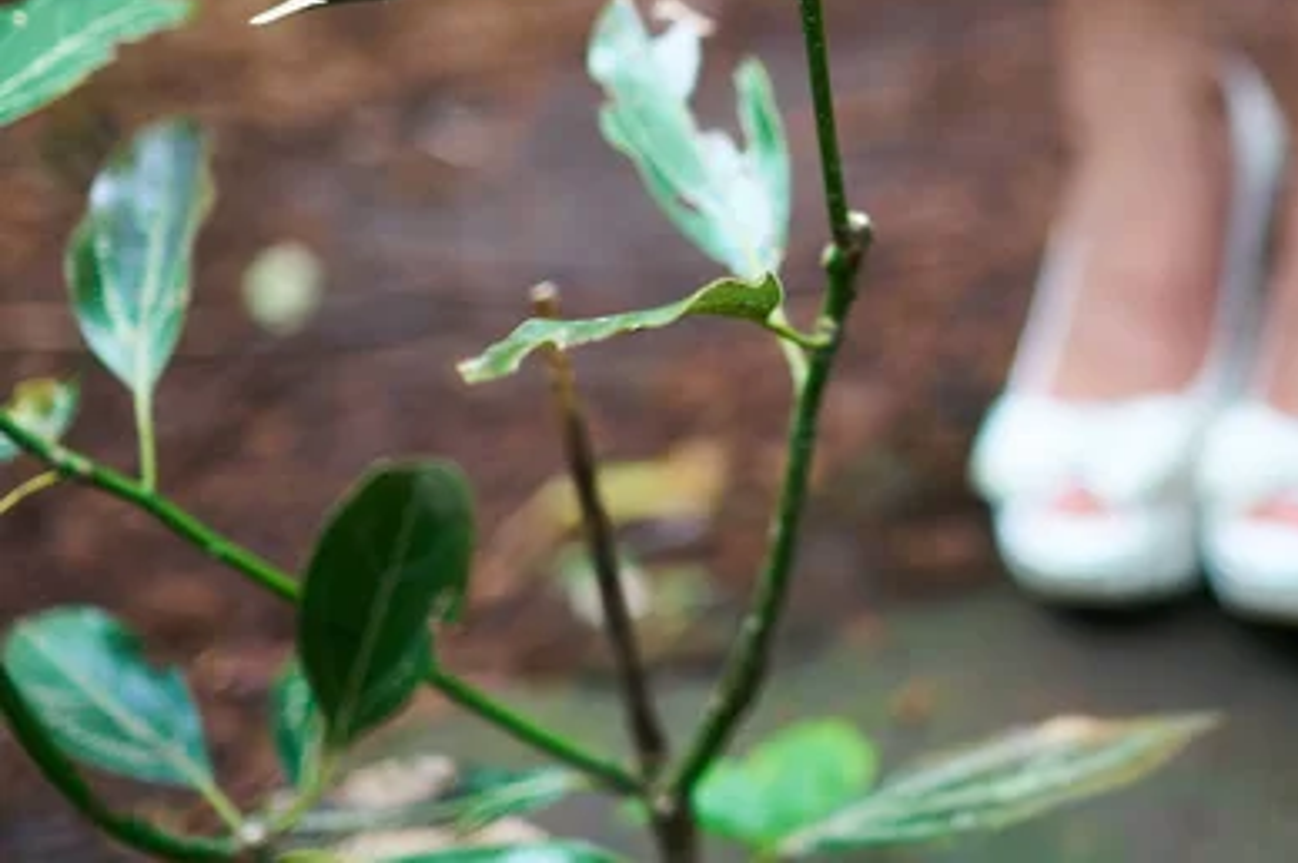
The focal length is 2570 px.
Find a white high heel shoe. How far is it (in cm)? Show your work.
Position in the image: (1125, 449)
Edge pixels: (1038, 590), (1266, 88)
Apparent span = √((1266 - 1038)² + (590 - 88)²) = 551 px
Real span ≈ 18.1 cm
Depth = focal length · real span / apparent span = 2570 · 18.1 / 551 = 84.4 cm
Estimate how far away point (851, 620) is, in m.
0.846
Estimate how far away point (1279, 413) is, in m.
0.846
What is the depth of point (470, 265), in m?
1.065
